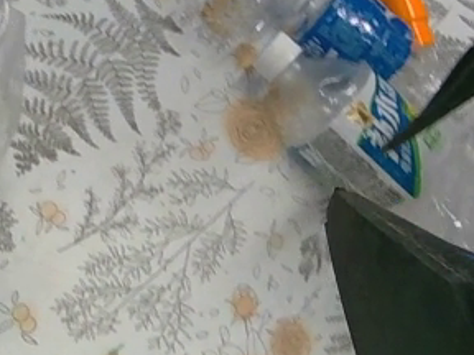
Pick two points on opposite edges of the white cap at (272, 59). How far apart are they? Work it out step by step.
Real size ≈ 3.1 cm
Opposite edges: (258, 74), (292, 40)
Apparent size = √((292 − 258)² + (74 − 40)²) = 48 px
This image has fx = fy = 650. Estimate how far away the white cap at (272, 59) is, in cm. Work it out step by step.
Depth = focal length × real size ÷ apparent size = 650 × 3.1 ÷ 48 = 42.0 cm
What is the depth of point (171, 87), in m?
0.438
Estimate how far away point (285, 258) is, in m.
0.419
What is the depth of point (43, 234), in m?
0.379
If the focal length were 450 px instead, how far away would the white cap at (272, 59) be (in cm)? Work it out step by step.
Depth = focal length × real size ÷ apparent size = 450 × 3.1 ÷ 48 = 29.1 cm
